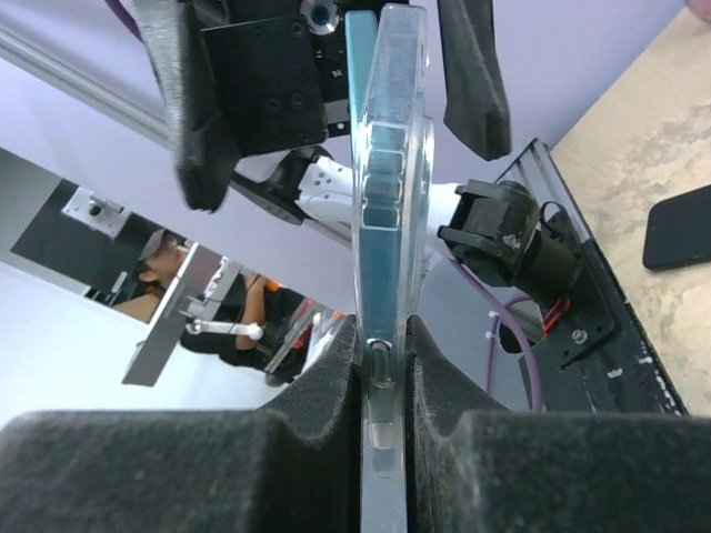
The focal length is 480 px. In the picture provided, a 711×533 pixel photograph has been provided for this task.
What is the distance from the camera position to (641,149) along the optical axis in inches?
19.47

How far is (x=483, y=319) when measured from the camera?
0.61 metres

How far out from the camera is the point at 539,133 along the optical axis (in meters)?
0.70

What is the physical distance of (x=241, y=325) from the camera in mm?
1657

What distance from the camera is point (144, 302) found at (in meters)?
3.32

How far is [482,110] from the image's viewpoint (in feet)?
0.44

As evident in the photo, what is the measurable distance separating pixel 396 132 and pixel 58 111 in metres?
1.00

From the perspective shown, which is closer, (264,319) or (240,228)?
(240,228)

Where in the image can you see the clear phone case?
[407,167]

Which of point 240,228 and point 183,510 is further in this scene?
point 240,228

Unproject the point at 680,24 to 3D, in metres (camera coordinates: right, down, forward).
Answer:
(0.378, -0.281, 0.533)

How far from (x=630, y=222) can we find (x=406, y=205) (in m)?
0.46

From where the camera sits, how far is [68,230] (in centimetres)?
114.4

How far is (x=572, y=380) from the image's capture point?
42.7 centimetres

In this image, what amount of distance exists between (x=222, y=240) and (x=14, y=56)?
452mm

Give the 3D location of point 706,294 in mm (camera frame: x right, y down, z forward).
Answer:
(272, 22, 352)

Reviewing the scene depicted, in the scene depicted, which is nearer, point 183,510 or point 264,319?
point 183,510
